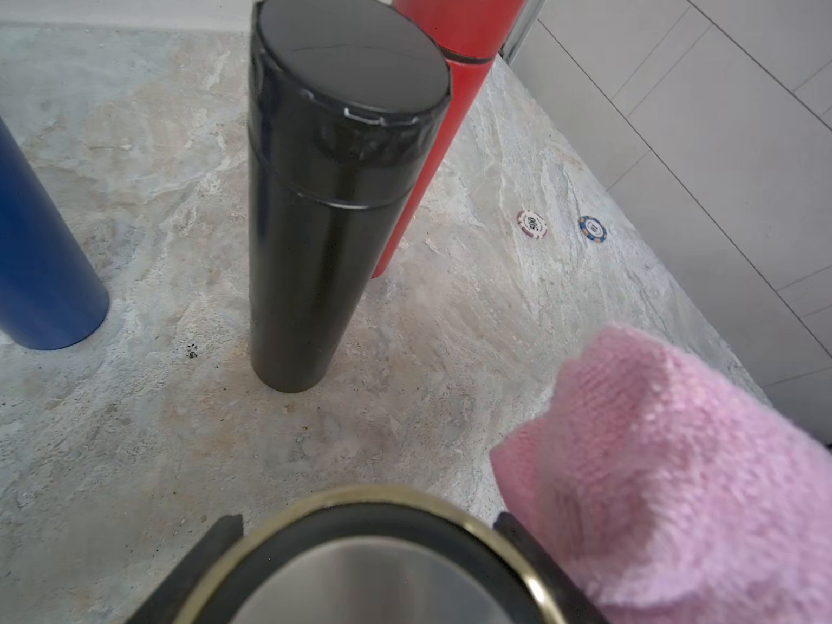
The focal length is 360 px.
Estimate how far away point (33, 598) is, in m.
0.20
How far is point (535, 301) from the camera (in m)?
0.39
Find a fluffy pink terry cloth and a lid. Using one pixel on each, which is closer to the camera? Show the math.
Fluffy pink terry cloth: pixel (693, 509), depth ≈ 7.1 cm
Lid: pixel (346, 44), depth ≈ 10.6 cm
Depths: 7.1 < 10.6
Closer: fluffy pink terry cloth
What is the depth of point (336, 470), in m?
0.26
